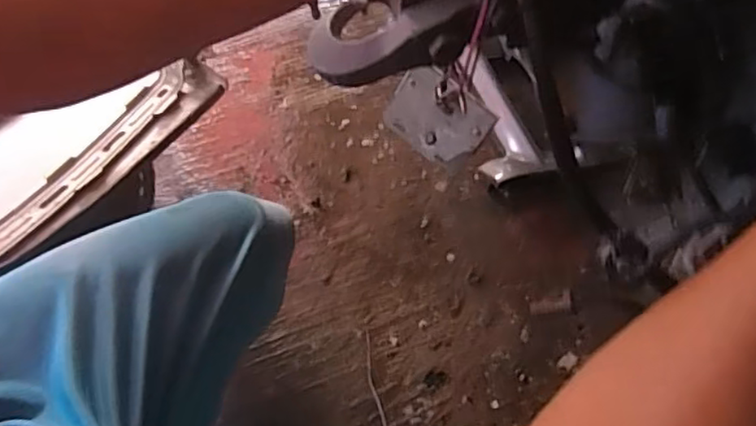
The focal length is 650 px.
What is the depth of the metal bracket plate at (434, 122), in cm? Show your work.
Opposite edges: (398, 84), (479, 146)
Actual span ≈ 11.9 cm
Apparent span = √((479 − 398)² + (146 − 84)²) = 102 px
Distance from the camera = focal length × actual span ÷ apparent span = 650 × 11.9 ÷ 102 = 75.8 cm
